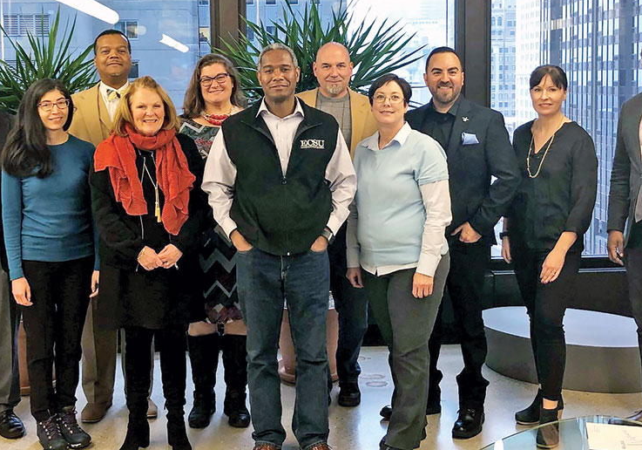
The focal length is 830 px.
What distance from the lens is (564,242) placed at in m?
3.59

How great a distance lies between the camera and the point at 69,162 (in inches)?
141

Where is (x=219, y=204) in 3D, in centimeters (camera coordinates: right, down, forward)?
(-41, -8, 337)

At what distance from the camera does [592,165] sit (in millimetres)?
3613

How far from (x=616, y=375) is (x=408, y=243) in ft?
5.65

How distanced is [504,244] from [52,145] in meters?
2.13

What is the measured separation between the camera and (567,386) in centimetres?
441

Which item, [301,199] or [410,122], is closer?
[301,199]

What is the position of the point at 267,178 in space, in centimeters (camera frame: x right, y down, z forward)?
(-21, -19, 330)

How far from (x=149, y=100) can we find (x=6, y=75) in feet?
4.36

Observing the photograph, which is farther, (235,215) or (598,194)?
(598,194)

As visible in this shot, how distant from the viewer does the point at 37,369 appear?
3.62m

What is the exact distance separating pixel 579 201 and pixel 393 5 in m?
2.36

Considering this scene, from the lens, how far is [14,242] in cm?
355

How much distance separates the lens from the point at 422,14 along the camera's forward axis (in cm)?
545

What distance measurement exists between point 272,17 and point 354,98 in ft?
5.38

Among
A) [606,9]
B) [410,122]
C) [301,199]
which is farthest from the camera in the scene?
[606,9]

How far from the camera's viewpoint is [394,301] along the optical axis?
3.39 meters

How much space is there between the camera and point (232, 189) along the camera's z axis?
11.2 feet

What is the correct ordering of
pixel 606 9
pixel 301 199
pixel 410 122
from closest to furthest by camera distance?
pixel 301 199, pixel 410 122, pixel 606 9

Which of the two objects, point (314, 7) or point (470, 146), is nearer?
point (470, 146)

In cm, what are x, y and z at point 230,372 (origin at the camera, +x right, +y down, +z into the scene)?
(-43, 70, 394)

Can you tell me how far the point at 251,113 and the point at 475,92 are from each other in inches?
97.4
